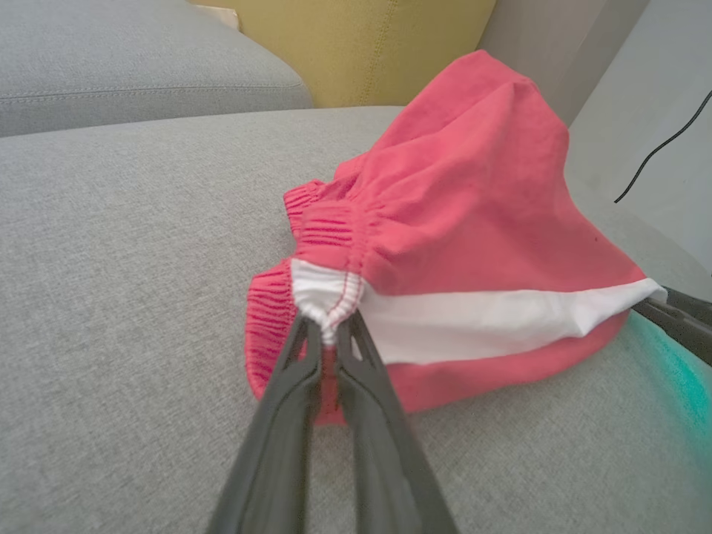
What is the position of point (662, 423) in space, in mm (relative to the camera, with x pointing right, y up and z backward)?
(184, -94, -219)

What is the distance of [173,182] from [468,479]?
0.22 metres

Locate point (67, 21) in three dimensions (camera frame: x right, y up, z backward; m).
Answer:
(-0.384, 0.330, -0.450)

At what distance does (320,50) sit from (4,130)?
1.634 feet

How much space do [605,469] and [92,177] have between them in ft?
1.04

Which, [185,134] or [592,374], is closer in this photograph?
[592,374]

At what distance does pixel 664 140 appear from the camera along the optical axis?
79.6 cm

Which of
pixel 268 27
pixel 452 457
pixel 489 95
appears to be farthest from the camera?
pixel 268 27

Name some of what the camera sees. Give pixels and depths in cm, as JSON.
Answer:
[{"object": "yellow cushion", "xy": [371, 45], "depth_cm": 60.4}]

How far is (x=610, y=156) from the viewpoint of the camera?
87.9 centimetres

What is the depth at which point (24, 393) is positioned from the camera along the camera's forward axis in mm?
109

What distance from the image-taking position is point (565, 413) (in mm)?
188

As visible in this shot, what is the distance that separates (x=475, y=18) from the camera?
69.0 cm

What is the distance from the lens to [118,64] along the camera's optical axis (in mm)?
428

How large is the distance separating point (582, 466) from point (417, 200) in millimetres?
151

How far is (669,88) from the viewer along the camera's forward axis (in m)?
0.77

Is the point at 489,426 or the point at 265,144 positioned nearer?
the point at 489,426

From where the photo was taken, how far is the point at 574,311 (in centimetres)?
20.0
